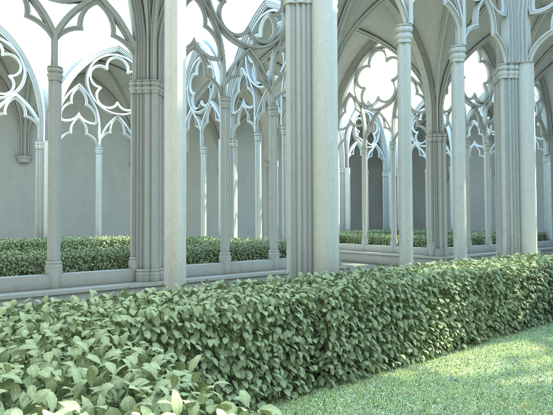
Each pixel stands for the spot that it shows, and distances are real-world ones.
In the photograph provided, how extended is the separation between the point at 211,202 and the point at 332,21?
19575mm

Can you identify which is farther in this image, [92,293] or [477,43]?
[477,43]

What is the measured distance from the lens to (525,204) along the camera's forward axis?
7.89 meters

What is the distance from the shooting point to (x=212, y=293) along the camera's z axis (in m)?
3.87

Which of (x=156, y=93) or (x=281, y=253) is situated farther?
(x=281, y=253)

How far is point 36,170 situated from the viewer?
51.1 feet

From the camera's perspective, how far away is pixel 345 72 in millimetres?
17581

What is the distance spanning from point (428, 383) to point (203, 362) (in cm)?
201

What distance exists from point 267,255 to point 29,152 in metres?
13.1

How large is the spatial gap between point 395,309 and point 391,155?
12.1m

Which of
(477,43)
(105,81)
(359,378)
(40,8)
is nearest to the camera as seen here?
(359,378)

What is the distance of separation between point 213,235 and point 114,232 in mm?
4993

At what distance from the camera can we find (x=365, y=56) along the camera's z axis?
1699cm

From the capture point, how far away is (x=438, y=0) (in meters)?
13.0

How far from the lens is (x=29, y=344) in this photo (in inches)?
82.7

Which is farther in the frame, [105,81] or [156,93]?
[105,81]

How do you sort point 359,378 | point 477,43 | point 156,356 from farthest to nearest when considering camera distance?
1. point 477,43
2. point 359,378
3. point 156,356

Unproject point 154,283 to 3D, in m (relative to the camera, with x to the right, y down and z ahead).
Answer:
(-2.19, 1.37, 8.61)

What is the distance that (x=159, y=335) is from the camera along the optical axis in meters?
3.19

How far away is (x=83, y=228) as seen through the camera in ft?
67.0

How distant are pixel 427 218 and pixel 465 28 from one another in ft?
27.5

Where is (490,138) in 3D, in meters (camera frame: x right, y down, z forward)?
(11.80, -3.84, 26.47)

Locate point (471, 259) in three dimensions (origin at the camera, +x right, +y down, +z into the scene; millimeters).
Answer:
(2591, 692, 6355)
